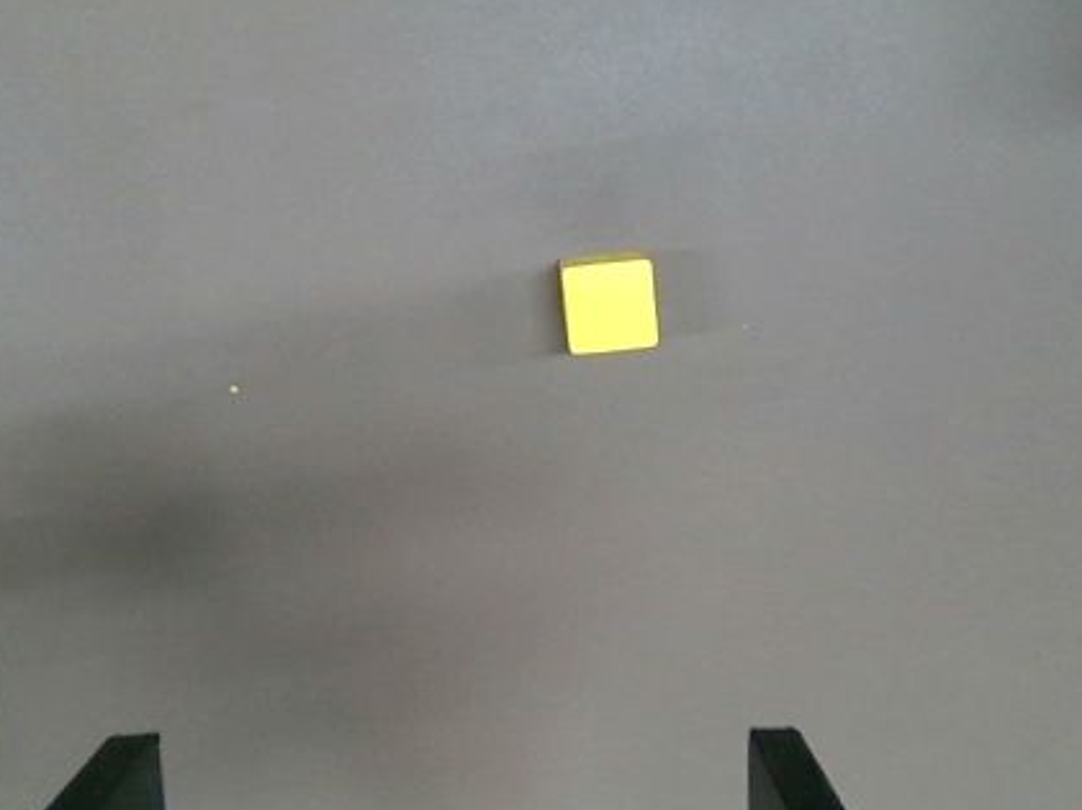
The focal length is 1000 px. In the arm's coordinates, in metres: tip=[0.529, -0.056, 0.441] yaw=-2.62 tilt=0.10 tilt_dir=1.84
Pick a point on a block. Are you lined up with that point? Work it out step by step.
Block: at (607, 307)
Going straight down, the gripper lands at: (516, 328)
Gap right in the picture ~ 0.052 m
Gap up in the picture ~ 0.018 m
Picture right, in the arm's axes = (cos(yaw), sin(yaw)) = (cos(-2.62), sin(-2.62)) = (-0.867, -0.498)
Picture up, in the arm's axes = (-sin(yaw), cos(yaw)) = (0.498, -0.867)
Move = gap right * picture right + gap up * picture up = 0.052 * (-0.867, -0.498) + 0.018 * (0.498, -0.867) = (-0.036, -0.042) m
Goal = tip + move = (0.529, -0.056) + (-0.036, -0.042) = (0.493, -0.098) m
Distance to move = sqrt((-0.036)**2 + (-0.042)**2) = 0.055 m
Lined up (within 0.02 m)? 0.055 >= 0.02, so no
